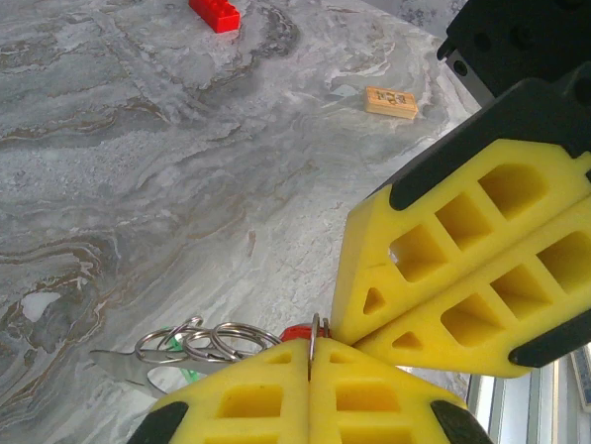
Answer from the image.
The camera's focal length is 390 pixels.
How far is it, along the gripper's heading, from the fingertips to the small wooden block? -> approx. 383 millimetres
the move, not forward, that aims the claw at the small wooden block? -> 84 millimetres to the right; 0 millimetres up
